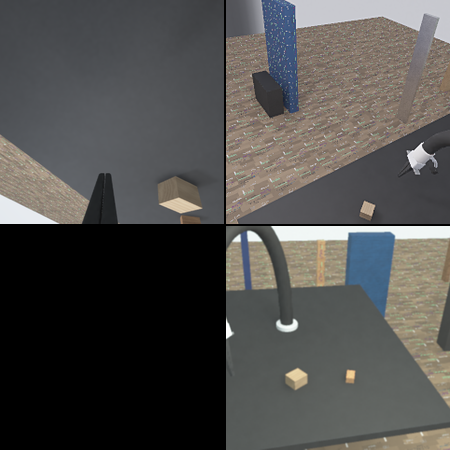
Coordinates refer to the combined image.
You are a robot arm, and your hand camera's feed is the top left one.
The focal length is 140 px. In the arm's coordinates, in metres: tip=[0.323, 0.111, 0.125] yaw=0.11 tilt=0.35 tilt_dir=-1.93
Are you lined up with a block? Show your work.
Block: pixel (179, 195)
Spot straight below the gripper: (118, 117)
Gap right in the image ~ 0.109 m
Gap up in the image ~ -0.131 m
Image right, in the arm's axes = (cos(yaw), sin(yaw)) = (cos(0.11), sin(0.11)) = (0.994, 0.110)
Image up, in the arm's axes = (-sin(yaw), cos(yaw)) = (-0.110, 0.994)
Move = gap right * image right + gap up * image up = 0.109 * (0.994, 0.110) + (-0.131) * (-0.110, 0.994) = (0.123, -0.118) m
New position = tip + move = (0.323, 0.111) + (0.123, -0.118) = (0.446, -0.007) m
Length of the move = sqrt(0.123**2 + (-0.118)**2) = 0.170 m
Lined up (within 0.02 m)? 0.170 >= 0.02, so no
